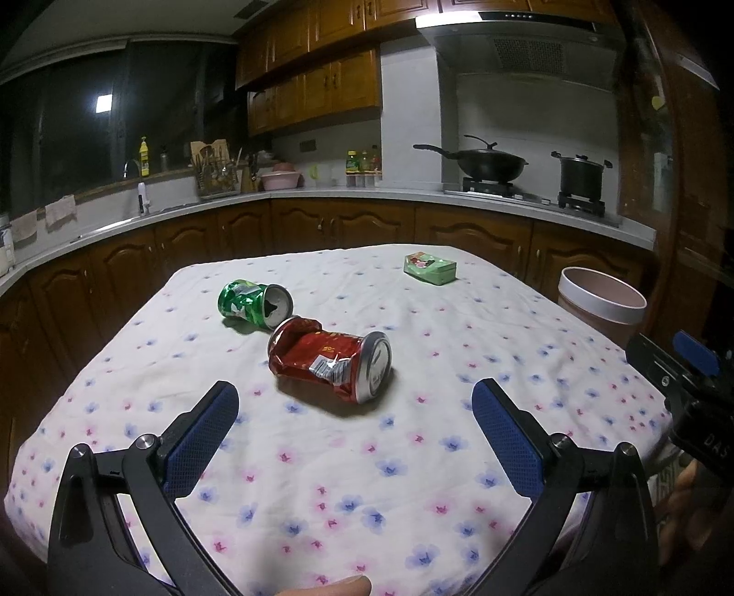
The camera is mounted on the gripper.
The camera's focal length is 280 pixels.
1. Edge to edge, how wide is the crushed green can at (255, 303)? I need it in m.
0.049m
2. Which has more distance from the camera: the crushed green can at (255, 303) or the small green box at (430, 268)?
The small green box
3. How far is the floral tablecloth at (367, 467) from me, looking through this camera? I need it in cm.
16.1cm
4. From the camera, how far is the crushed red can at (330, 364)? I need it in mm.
205mm
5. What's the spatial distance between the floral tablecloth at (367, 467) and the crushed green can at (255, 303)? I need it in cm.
21.4cm
